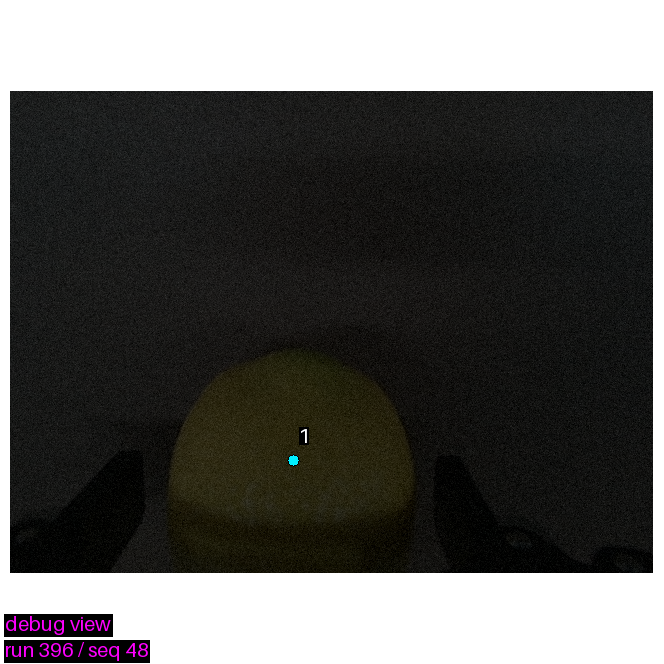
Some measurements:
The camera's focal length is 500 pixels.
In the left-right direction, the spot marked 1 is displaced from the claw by 0.5 cm right.
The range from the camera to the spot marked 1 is 10.3 cm.
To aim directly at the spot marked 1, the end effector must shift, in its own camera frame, up.
